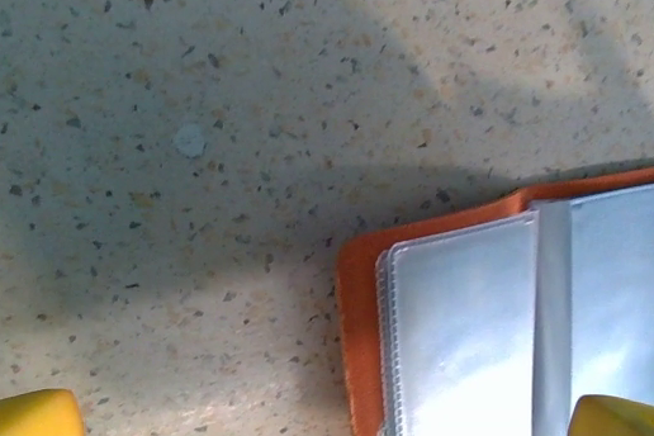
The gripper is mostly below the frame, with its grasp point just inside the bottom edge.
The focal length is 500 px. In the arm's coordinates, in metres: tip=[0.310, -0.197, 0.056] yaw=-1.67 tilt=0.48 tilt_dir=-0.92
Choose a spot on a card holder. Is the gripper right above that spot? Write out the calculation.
Card holder: at (456, 290)
Going straight down, the gripper lands at: (266, 340)
Error right in the picture ≈ 0.044 m
Error up in the picture ≈ 0.015 m
Picture right, in the arm's axes = (cos(yaw), sin(yaw)) = (cos(-1.67), sin(-1.67)) = (-0.099, -0.995)
Picture up, in the arm's axes = (-sin(yaw), cos(yaw)) = (0.995, -0.099)
Move = error right × picture right + error up × picture up = 0.044 × (-0.099, -0.995) + 0.015 × (0.995, -0.099) = (0.011, -0.045) m
Goal = tip + move = (0.310, -0.197) + (0.011, -0.045) = (0.321, -0.242) m
Length of the move = √(0.011² + (-0.045)²) = 0.046 m
Lined up (within 0.02 m)? 0.046 ≥ 0.02, so no
